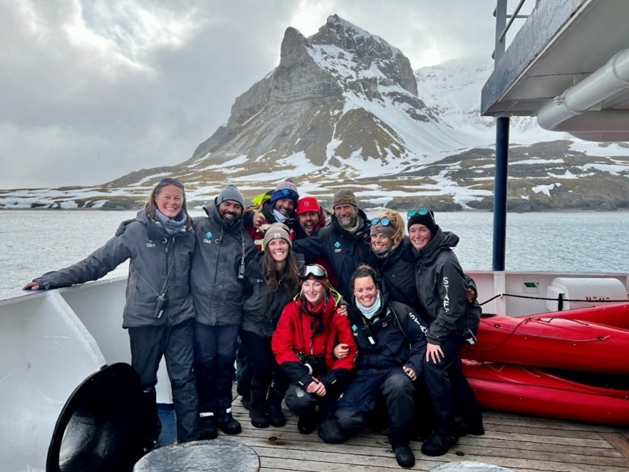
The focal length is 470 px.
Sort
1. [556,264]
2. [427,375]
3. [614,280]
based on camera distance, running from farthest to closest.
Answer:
1. [556,264]
2. [614,280]
3. [427,375]

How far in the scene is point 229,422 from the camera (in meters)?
2.65

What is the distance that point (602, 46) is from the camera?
270 centimetres

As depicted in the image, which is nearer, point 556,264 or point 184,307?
point 184,307

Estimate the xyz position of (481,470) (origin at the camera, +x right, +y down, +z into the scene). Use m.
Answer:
(0.51, 0.72, 1.43)

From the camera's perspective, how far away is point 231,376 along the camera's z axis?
267 centimetres

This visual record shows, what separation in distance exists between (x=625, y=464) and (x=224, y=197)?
2446mm

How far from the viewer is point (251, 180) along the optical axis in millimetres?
72388

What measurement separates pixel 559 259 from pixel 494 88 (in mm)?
17898

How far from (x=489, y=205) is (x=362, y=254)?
160 feet

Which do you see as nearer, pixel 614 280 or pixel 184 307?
pixel 184 307

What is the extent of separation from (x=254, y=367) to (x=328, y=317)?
56cm

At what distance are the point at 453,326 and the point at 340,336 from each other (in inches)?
24.4

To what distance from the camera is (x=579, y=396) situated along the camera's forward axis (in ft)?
8.80

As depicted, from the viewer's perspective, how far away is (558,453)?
2.39 m

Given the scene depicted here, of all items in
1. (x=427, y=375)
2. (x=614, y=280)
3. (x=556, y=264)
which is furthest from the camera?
(x=556, y=264)

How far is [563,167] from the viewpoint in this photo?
228ft

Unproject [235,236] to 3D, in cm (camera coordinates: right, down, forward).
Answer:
(-46, 0, 272)

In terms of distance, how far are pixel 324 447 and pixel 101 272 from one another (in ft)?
4.91

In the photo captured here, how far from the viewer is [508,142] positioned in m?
4.81

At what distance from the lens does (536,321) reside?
9.71 feet

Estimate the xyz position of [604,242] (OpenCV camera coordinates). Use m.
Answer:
(15.40, 0.34, 24.82)

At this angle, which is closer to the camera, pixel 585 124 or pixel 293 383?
pixel 293 383
